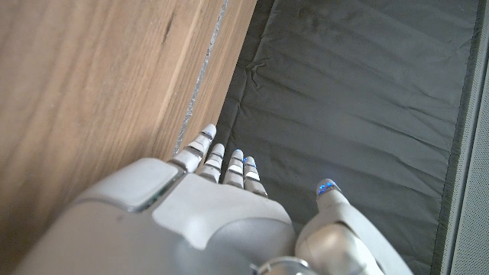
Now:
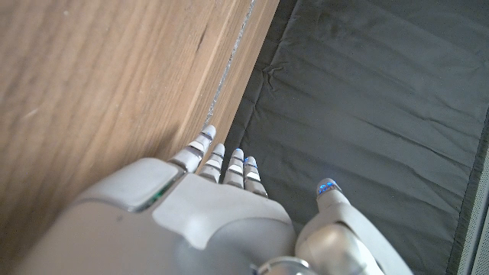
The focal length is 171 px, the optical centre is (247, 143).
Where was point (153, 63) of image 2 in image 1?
[102, 53]
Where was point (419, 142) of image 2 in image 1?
[401, 130]
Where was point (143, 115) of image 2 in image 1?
[96, 117]
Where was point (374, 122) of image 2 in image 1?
[358, 114]
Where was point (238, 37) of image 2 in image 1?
[215, 31]
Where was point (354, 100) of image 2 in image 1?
[338, 93]
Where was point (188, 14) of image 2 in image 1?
out of view
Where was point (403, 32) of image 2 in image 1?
[380, 24]
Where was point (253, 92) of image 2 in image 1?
[237, 90]
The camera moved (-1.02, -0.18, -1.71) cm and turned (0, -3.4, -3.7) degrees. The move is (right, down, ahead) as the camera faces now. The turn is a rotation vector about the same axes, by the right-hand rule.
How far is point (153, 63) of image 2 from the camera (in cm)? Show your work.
In image 1: (102, 53)
Lens distortion: small, but non-square pixels can throw off triangulation
Depth ≈ 13.2 cm
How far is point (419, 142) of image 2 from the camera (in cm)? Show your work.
In image 1: (401, 130)
Lens distortion: small
Without the rotation = (401, 130) rotated by (0, 3.4, 3.7) degrees = (421, 140)
Parallax in x = 421 − 419 = 2 px, too small to triangulate
Depth ≈ 59.1 cm
